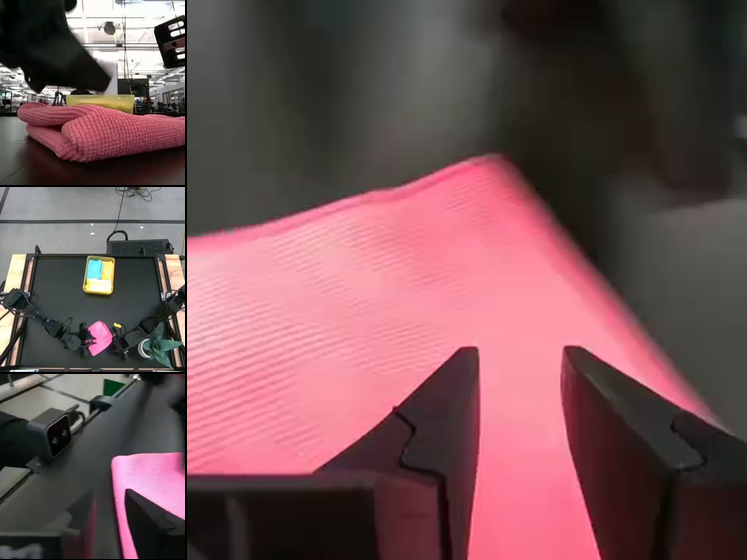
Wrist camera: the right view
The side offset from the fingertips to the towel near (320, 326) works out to 6.3 centimeters to the left.
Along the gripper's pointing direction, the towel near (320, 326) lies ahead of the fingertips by 5.6 centimeters.
